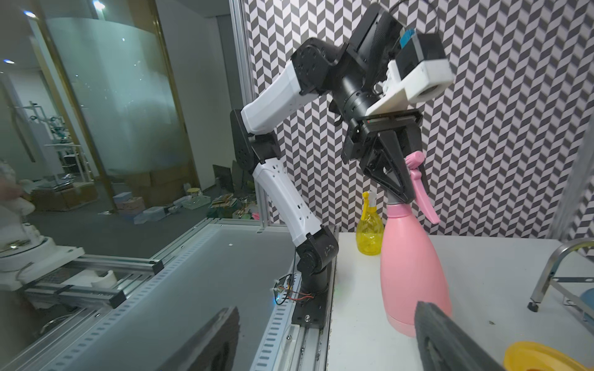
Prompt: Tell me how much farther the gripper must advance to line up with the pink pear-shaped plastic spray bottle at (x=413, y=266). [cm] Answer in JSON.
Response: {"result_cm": 12.1}

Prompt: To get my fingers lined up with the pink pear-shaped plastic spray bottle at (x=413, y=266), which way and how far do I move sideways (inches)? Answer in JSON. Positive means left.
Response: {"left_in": -4.7}

